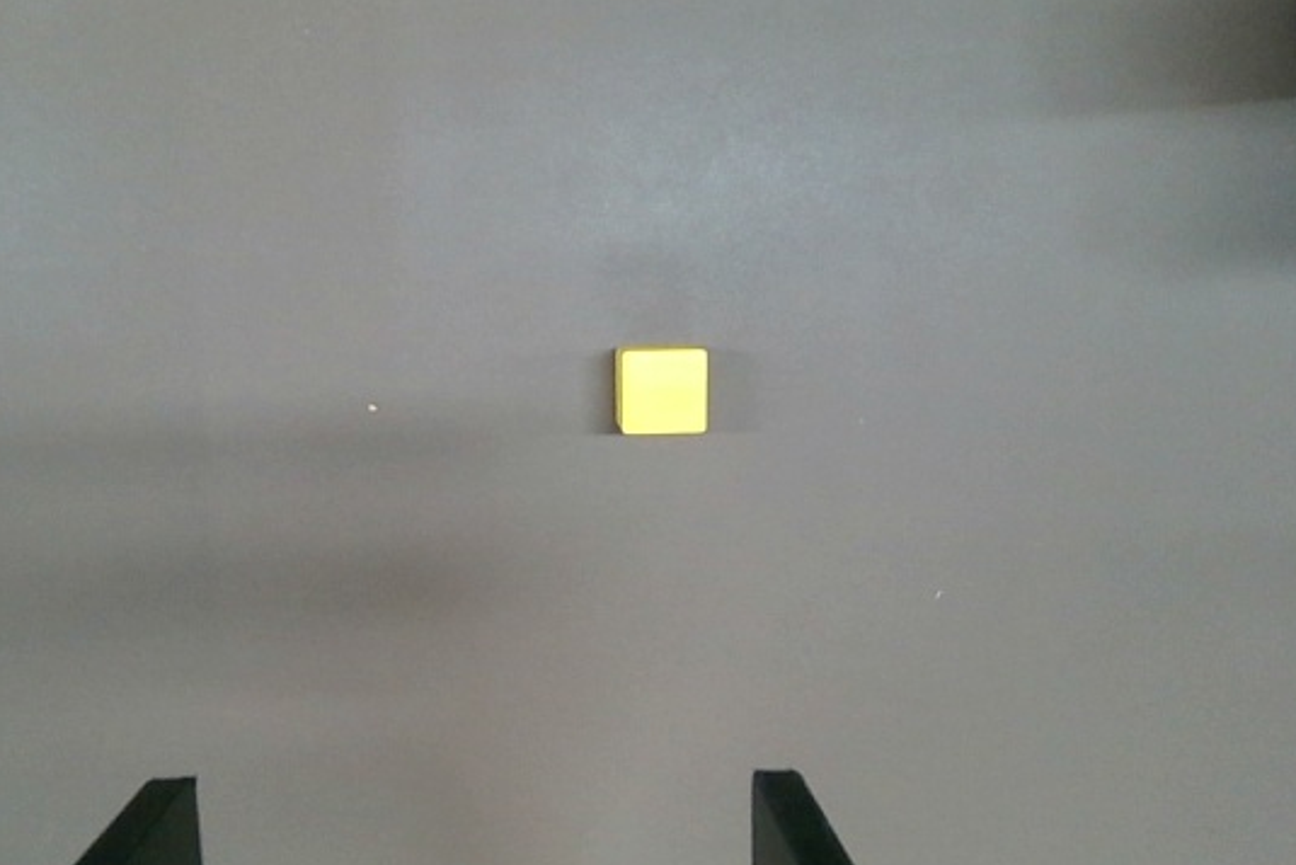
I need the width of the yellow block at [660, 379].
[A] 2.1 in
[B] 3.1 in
[A]

